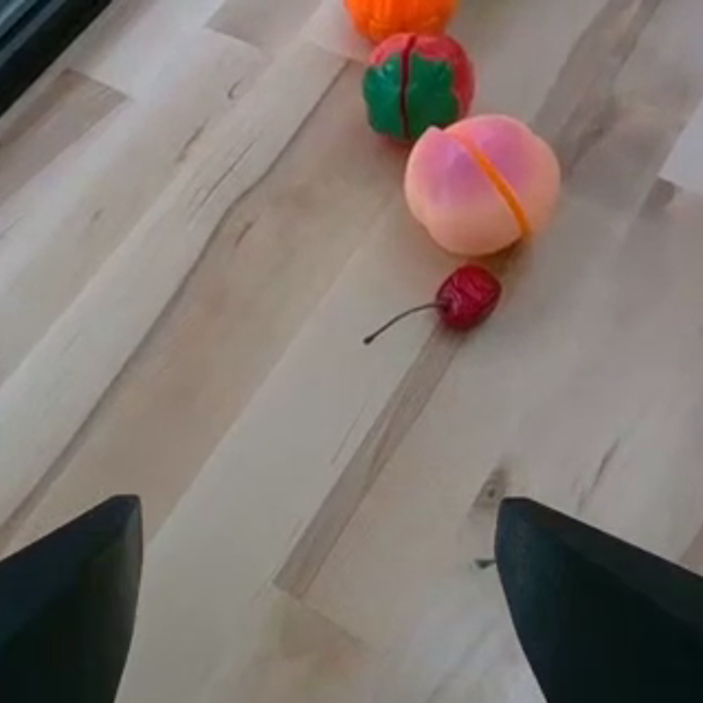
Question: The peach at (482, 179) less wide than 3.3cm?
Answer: No.

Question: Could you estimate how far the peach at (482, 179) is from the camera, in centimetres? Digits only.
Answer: 24.9

